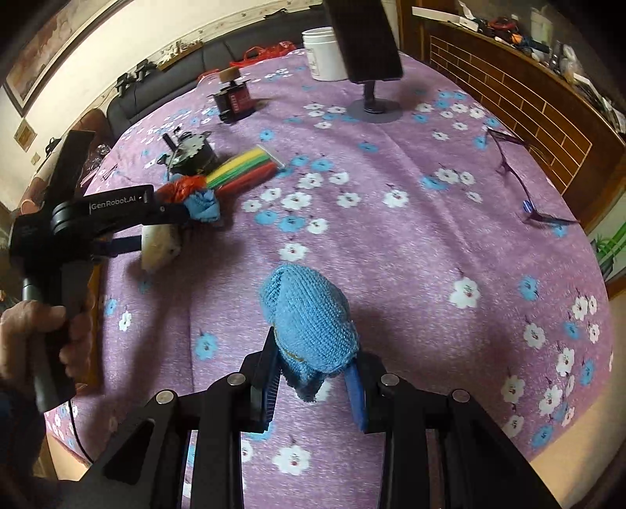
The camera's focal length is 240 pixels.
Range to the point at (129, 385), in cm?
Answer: It's 17.2 cm away.
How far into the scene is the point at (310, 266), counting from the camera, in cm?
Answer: 19.2 cm, roughly.
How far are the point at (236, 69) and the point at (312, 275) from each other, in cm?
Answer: That's roughly 36.5 cm.
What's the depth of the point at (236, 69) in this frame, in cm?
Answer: The camera is 26.0 cm from the point at (236, 69).
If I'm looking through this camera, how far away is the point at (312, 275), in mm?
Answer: 100 mm or so.
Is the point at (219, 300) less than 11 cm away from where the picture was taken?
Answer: no
